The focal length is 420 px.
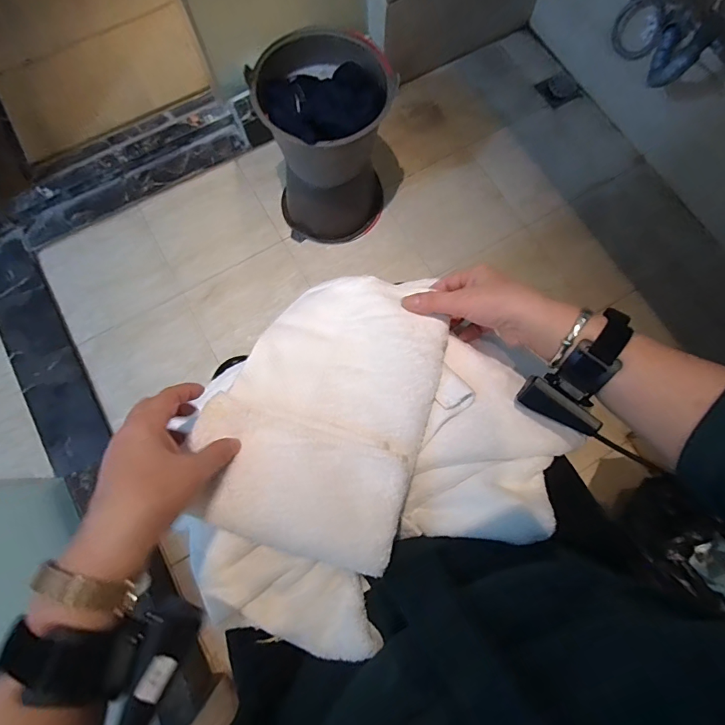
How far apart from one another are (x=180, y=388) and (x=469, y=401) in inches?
10.23

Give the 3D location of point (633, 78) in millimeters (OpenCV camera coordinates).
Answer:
(717, -750, 1117)

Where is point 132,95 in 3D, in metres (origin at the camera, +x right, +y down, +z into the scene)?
(-0.689, -0.802, 1.268)

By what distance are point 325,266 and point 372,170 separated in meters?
0.29

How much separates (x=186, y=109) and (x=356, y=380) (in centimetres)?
121.7

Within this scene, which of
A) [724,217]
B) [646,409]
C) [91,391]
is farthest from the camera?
[724,217]

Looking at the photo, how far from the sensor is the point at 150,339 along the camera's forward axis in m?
1.09

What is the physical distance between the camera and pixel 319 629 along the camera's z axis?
0.33m

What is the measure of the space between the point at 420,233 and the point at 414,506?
0.91 m

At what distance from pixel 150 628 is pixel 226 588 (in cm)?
8.5

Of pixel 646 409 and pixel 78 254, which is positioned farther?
pixel 78 254

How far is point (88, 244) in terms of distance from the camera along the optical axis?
1.14 metres

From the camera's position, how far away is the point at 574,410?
375 millimetres

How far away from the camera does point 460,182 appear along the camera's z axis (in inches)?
47.42

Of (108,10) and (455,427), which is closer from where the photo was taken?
(455,427)

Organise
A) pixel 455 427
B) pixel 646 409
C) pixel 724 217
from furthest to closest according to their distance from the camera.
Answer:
1. pixel 724 217
2. pixel 455 427
3. pixel 646 409

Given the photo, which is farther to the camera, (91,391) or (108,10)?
(108,10)

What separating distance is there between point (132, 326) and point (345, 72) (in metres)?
0.79

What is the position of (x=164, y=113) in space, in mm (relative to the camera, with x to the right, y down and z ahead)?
(-584, -733, 1243)

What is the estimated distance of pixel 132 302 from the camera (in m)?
1.12

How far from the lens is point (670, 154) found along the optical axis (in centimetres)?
119.6

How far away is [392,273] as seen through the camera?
3.626 feet

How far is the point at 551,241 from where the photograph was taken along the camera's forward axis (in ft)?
3.70
